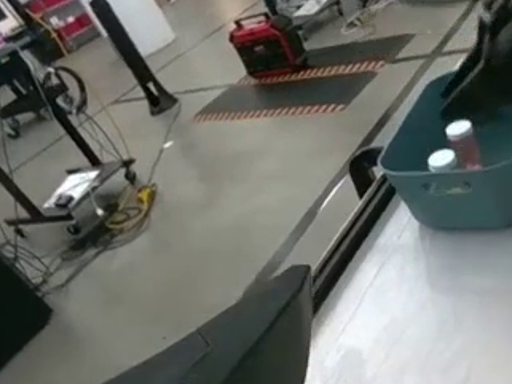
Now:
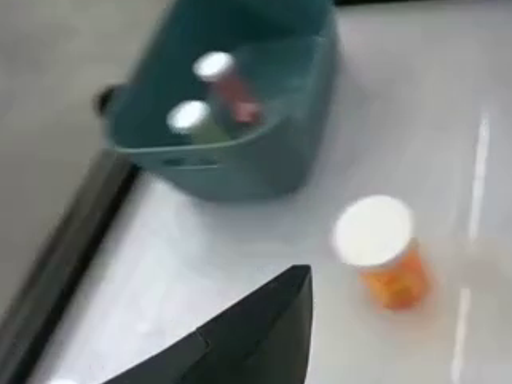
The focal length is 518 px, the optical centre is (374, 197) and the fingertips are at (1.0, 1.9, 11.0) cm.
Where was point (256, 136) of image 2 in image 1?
[500, 165]
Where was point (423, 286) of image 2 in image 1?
out of view
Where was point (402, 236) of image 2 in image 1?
out of view
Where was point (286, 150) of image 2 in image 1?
out of view
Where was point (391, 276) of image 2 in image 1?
out of view
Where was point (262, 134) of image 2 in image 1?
[505, 164]
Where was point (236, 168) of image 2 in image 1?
[479, 192]
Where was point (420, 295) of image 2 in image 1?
out of view
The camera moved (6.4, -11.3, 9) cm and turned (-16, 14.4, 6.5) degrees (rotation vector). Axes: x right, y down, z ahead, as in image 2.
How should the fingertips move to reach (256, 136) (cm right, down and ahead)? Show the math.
Same point in image 1: (500, 165)
Lens distortion: small
Without the rotation = (500, 165) rotated by (16, -14.4, -6.5) degrees = (357, 9)
Shift in y = 9 - 136 = -127 px
Pixels from centre = 9 - 197 = -188 px
Depth = (focal length * move down - pixels from centre * move ahead) / shift = (518 * (-11.3) - (-188) * 9) / (-127) = (-5853.4 - (-1692)) / (-127) = -4161.4 / (-127) = 32.8 cm
Right of the camera = (x - centre x) * depth / focal length = (256 - 374) * 32.8 / 518 = -7.5 cm
Down from the camera = (y - centre y) * depth / focal length = (136 - 197) * 32.8 / 518 = -3.9 cm
From the fingertips = (right, down, depth) - fingertips = (-7.5, -3.9, 32.8) - (1.0, 1.9, 11.0) = (-8.5, -5.8, 21.8) cm
If I closed now, would that point be between the fingertips? no
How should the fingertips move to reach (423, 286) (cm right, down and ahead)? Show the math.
Same point in image 1: out of view, so can't triangulate
Estimated depth ~ 31.6 cm
Right of the camera = (x - centre x) * depth / focal length = (423 - 374) * 31.6 / 518 = 3.0 cm
Down from the camera = (y - centre y) * depth / focal length = (286 - 197) * 31.6 / 518 = 5.4 cm
From the fingertips = (right, down, depth) - fingertips = (3.0, 5.4, 31.6) - (1.0, 1.9, 11.0) = (2.0, 3.5, 20.6) cm
If I closed now, would that point be between the fingertips? no
